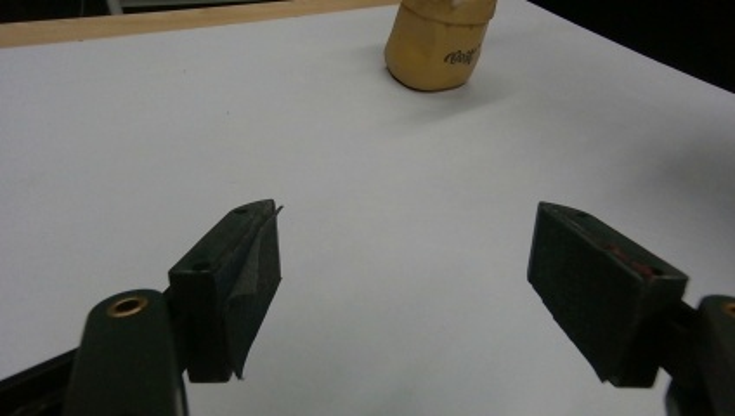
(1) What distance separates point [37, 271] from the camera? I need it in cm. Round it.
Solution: 17 cm or so.
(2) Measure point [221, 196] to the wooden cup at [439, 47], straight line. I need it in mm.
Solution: They're about 208 mm apart.
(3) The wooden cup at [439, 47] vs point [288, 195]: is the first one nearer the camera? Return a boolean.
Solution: false
